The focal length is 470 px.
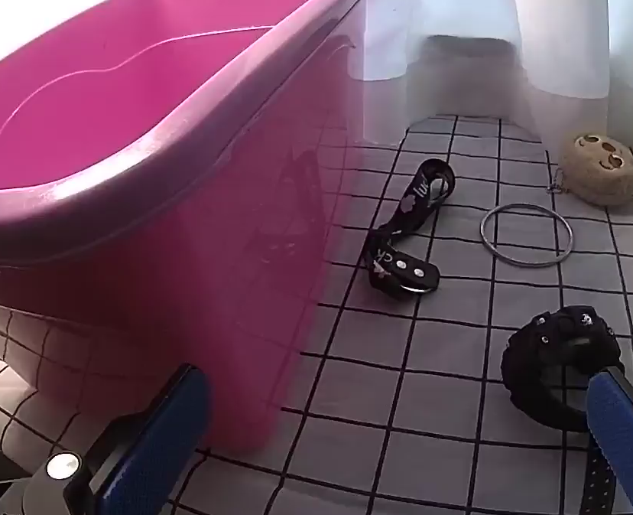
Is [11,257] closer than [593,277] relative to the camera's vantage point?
Yes

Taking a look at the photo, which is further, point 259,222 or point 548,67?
point 548,67

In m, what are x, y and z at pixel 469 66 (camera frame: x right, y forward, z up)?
(0.153, 0.438, 0.198)

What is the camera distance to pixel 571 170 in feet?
1.099

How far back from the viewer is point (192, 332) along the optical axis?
15.3 cm

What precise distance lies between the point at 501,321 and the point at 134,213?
0.788 ft

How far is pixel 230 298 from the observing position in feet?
0.540

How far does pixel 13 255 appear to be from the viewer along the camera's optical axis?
0.307ft

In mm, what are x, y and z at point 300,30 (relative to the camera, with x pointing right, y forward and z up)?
(-8, 154, 80)

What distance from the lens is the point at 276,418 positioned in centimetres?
24.9

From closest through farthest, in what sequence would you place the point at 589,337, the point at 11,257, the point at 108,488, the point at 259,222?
the point at 108,488
the point at 11,257
the point at 259,222
the point at 589,337

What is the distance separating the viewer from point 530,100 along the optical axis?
0.384m

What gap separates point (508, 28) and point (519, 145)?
120 mm

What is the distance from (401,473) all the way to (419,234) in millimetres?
183

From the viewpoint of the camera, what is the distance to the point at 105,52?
35.6 centimetres

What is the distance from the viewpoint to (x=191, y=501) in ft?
0.707

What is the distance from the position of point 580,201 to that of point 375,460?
0.881ft

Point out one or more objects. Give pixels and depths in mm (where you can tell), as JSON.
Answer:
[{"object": "black strap", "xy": [407, 229], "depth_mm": 343}, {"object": "black watch", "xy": [560, 367]}, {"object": "silver ring bangle", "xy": [527, 235]}, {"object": "pink bin", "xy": [108, 154]}]
